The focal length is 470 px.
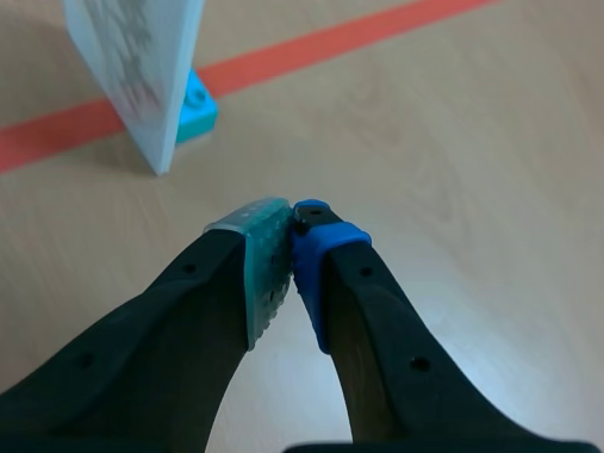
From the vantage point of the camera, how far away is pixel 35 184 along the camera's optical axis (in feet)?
0.72

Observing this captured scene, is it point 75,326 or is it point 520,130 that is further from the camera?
point 520,130

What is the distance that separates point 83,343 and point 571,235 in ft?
0.96

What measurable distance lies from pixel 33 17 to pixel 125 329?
239 mm

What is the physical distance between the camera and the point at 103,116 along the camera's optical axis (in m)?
0.24

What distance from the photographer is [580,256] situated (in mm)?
278

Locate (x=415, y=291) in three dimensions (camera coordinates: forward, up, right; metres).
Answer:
(0.245, -0.034, 0.060)

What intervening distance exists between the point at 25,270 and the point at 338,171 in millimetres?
156

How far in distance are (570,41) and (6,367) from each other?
16.41 inches

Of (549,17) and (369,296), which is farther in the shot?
(549,17)

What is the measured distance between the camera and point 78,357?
0.07 m

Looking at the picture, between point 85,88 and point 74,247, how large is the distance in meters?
0.08

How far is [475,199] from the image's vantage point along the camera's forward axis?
27.4 centimetres

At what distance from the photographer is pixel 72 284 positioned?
0.21 metres

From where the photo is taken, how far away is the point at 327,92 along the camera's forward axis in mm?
275

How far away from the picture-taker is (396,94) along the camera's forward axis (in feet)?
0.94

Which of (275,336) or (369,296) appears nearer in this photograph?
(369,296)

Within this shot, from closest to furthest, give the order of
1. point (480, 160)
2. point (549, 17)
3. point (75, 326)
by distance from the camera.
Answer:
point (75, 326) < point (480, 160) < point (549, 17)

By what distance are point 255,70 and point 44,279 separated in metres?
0.15

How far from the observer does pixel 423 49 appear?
306 mm

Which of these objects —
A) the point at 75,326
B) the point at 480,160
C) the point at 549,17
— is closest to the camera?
the point at 75,326

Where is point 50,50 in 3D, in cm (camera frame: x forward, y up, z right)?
(24.2, 9.0, -12.8)

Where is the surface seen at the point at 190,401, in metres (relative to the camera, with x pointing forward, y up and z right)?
(0.090, -0.033, -0.021)
